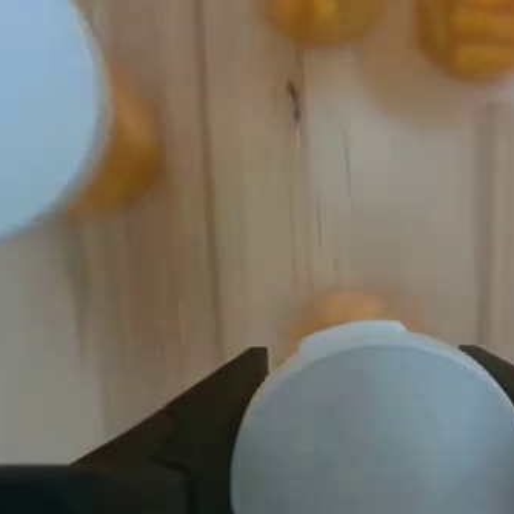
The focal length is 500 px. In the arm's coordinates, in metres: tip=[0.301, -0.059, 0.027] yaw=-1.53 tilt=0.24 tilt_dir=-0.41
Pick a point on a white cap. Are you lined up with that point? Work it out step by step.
White cap: at (383, 456)
Where the gripper would land: (363, 363)
Gap right in the image ≈ -0.004 m
Gap up in the image ≈ -0.003 m
Image right, in the arm's axes = (cos(yaw), sin(yaw)) = (cos(-1.53), sin(-1.53)) = (0.041, -0.999)
Image up, in the arm's axes = (-sin(yaw), cos(yaw)) = (0.999, 0.041)
Move = gap right * image right + gap up * image up = -0.004 * (0.041, -0.999) + (-0.003) * (0.999, 0.041) = (-0.003, 0.004) m
Target = tip + move = (0.301, -0.059) + (-0.003, 0.004) = (0.298, -0.055) m
Distance to move = sqrt((-0.003)^2 + 0.004^2) = 0.005 m
Lined up (within 0.02 m)? 0.005 < 0.02, so yes
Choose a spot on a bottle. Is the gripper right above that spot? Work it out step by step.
Bottle: at (487, 37)
Where the gripper would land: (363, 363)
Gap right in the image ≈ 0.035 m
Gap up in the image ≈ 0.077 m
Image right, in the arm's axes = (cos(yaw), sin(yaw)) = (cos(-1.53), sin(-1.53)) = (0.041, -0.999)
Image up, in the arm's axes = (-sin(yaw), cos(yaw)) = (0.999, 0.041)
Move = gap right * image right + gap up * image up = 0.035 * (0.041, -0.999) + 0.077 * (0.999, 0.041) = (0.078, -0.032) m
Target = tip + move = (0.301, -0.059) + (0.078, -0.032) = (0.379, -0.091) m
Distance to move = sqrt(0.078^2 + (-0.032)^2) = 0.084 m
Lined up (within 0.02 m)? 0.084 >= 0.02, so no
